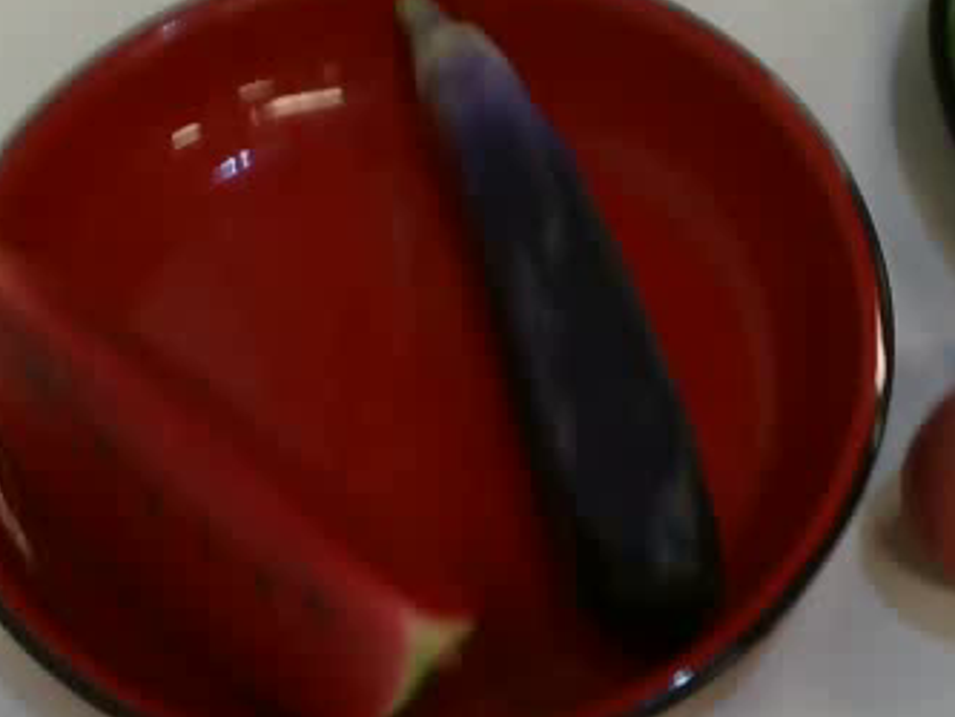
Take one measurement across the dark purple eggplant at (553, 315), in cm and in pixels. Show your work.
True size ≈ 3.6 cm
Edges: (502, 333), (636, 288)
Size in the image = √((636 − 502)² + (333 − 288)²) = 141 px
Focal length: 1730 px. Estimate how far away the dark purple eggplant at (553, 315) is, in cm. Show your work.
Distance from the camera = focal length × true size ÷ size in the image = 1730 × 3.6 ÷ 141 = 44.2 cm
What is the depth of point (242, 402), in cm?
46.8
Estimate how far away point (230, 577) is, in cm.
38.4
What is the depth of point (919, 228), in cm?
49.1
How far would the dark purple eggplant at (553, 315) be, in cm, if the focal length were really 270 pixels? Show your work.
Distance from the camera = focal length × true size ÷ size in the image = 270 × 3.6 ÷ 141 = 6.9 cm
